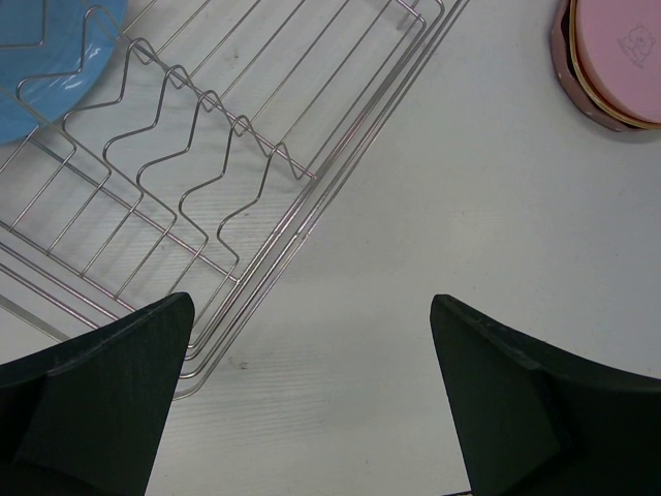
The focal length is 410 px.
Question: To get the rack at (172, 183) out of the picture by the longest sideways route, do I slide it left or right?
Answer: right

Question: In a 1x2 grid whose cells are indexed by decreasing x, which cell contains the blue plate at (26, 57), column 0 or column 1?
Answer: column 1

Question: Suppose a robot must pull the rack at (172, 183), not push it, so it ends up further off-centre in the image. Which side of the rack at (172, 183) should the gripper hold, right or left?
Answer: left

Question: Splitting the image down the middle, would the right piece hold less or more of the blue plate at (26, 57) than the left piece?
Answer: less

